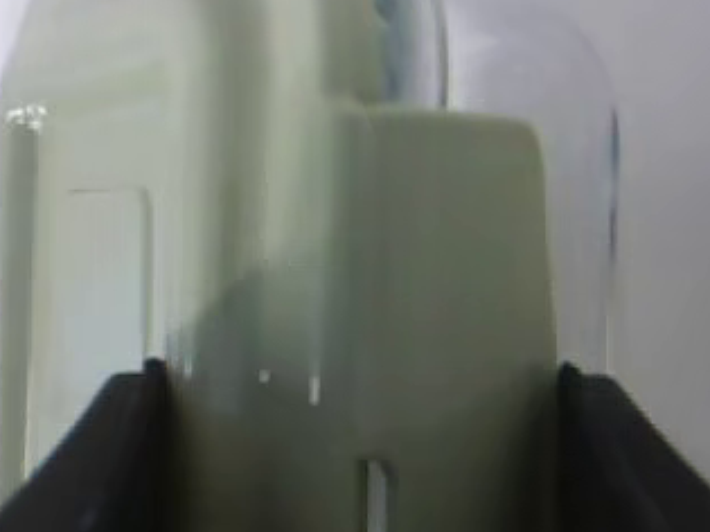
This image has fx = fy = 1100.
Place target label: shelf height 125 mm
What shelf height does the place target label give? 125 mm
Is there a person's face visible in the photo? No, there isn't.
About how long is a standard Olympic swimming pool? 50 meters
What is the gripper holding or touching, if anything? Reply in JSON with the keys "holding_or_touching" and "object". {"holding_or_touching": true, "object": "pale green smooth plastic-looking item"}
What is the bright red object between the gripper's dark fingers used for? The object between the dark fingers is not bright red; it is a pale grayish green.
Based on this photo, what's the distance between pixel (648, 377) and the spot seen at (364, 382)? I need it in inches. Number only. 3.0
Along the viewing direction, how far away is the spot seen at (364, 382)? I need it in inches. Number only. 4.0
